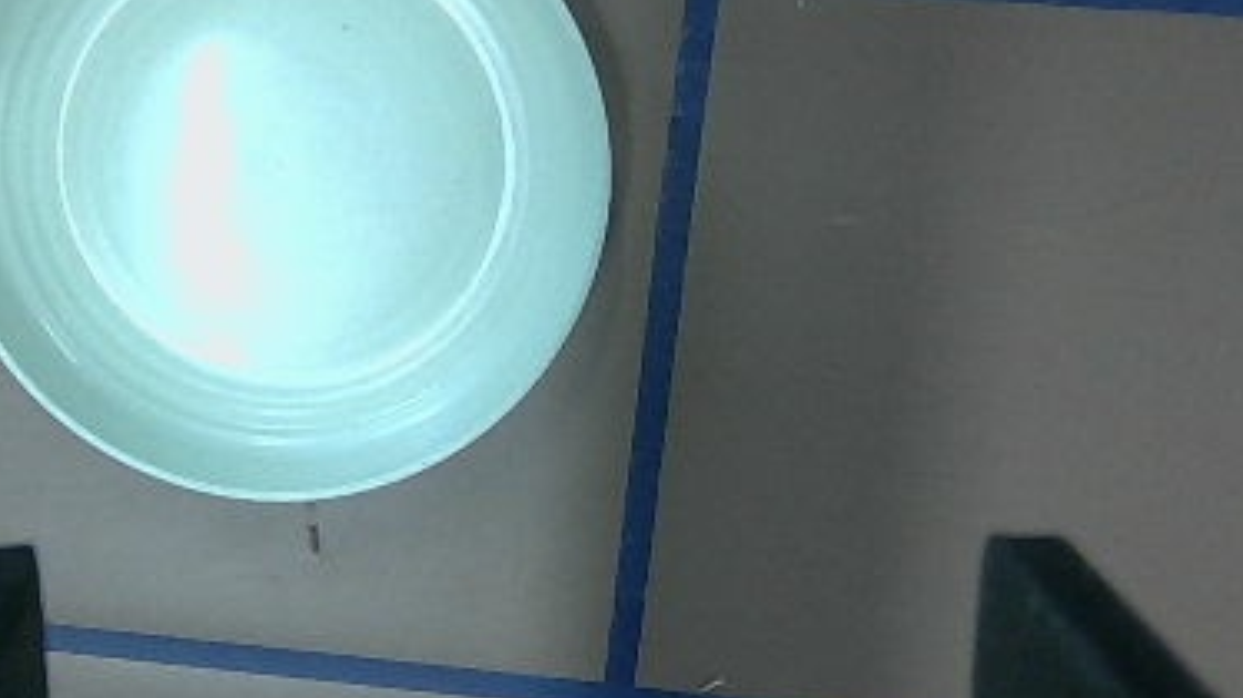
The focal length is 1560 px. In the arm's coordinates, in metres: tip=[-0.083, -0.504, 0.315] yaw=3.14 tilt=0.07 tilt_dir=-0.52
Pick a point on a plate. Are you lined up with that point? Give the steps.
Plate: pixel (277, 161)
Spot straight below the gripper: (518, 150)
Error right in the picture ≈ -0.072 m
Error up in the picture ≈ -0.003 m
Picture right, in the arm's axes = (cos(yaw), sin(yaw)) = (cos(3.14), sin(3.14)) = (-1.000, 0.002)
Picture up, in the arm's axes = (-sin(yaw), cos(yaw)) = (-0.002, -1.000)
Move = error right × picture right + error up × picture up = -0.072 × (-1.000, 0.002) + (-0.003) × (-0.002, -1.000) = (0.072, 0.003) m
Goal = tip + move = (-0.083, -0.504) + (0.072, 0.003) = (-0.011, -0.501) m
Length of the move = √(0.072² + 0.003²) = 0.072 m
Lined up (within 0.02 m)? 0.072 ≥ 0.02, so no
